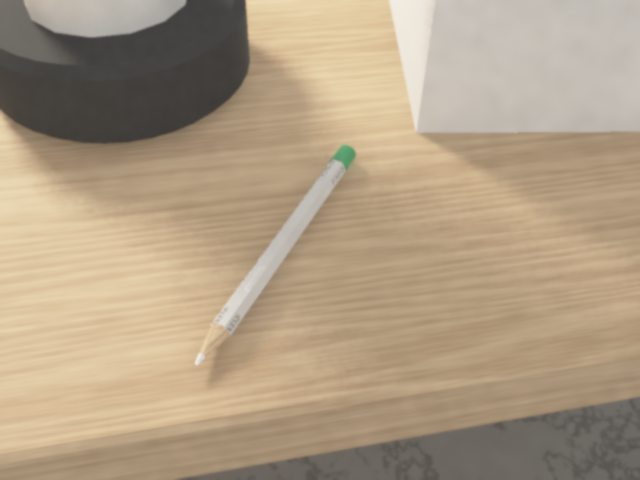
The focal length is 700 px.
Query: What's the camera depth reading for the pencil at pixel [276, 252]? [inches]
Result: 8.8 inches
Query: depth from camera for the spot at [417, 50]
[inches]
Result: 10.7 inches
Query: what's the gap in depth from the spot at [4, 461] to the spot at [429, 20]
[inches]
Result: 2.6 inches
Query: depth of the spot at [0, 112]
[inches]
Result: 11.1 inches
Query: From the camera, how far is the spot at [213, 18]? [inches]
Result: 10.5 inches
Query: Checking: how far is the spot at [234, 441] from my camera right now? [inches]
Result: 7.8 inches
